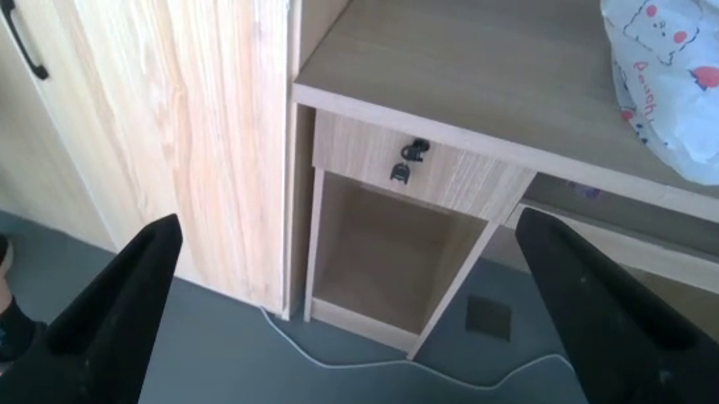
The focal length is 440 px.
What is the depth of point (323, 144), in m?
0.592
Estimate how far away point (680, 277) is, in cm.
55.2
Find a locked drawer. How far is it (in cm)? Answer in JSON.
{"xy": [426, 170], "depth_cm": 56.5}
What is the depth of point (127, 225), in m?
0.918
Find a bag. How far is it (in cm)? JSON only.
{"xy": [668, 33], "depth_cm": 44.1}
